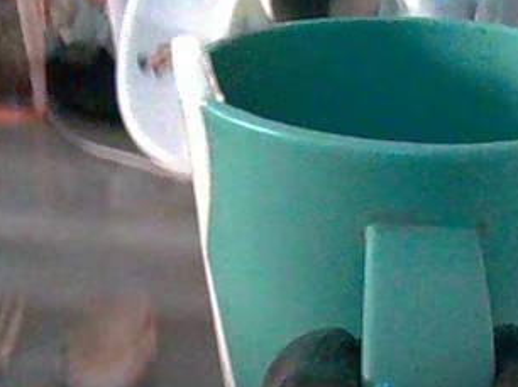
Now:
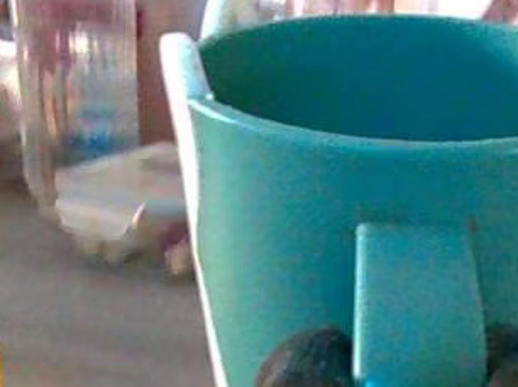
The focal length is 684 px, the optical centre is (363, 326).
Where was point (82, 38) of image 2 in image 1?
out of view
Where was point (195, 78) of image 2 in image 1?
on the gripper
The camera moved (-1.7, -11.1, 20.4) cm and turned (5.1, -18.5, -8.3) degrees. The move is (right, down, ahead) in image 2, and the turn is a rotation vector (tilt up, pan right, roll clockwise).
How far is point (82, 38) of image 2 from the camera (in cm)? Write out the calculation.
Match in image 1: out of view, so can't triangulate
Depth by eye ≈ 50.9 cm
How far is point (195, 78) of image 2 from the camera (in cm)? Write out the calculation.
Match in image 1: it moves with the camera, so can't triangulate
Depth by eye ≈ 11.1 cm
